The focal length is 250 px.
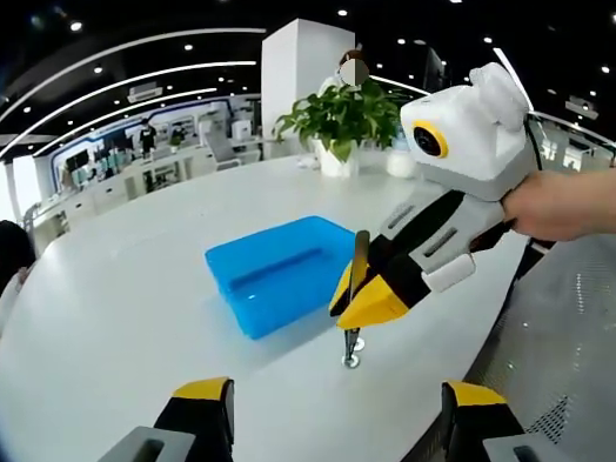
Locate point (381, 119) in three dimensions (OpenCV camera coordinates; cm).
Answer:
(20.3, -33.4, 65.5)

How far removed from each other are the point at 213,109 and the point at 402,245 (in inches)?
215.63

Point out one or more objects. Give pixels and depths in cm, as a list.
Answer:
- container [286, 267]: 33.4 cm
- potted plant [345, 115]: 64.4 cm
- small washer [350, 362]: 19.4 cm
- tweezers [356, 280]: 16.7 cm

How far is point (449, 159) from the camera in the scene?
126 mm

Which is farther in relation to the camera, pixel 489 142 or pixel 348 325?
pixel 348 325

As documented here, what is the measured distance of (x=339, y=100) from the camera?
0.64m

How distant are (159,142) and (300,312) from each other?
5351 millimetres

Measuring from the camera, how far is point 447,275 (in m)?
0.13

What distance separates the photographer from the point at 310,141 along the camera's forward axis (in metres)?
0.81

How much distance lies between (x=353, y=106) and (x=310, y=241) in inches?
19.17

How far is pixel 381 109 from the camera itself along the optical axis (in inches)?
25.54

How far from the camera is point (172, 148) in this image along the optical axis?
359.0 centimetres

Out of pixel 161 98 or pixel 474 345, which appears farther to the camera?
pixel 161 98

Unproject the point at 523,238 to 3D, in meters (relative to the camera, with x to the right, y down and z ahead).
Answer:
(0.458, -0.002, 0.384)

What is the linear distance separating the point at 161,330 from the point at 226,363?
105 mm

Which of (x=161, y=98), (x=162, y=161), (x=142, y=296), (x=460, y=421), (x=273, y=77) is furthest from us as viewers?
(x=161, y=98)

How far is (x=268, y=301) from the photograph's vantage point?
21.5 centimetres

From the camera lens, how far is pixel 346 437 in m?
0.13
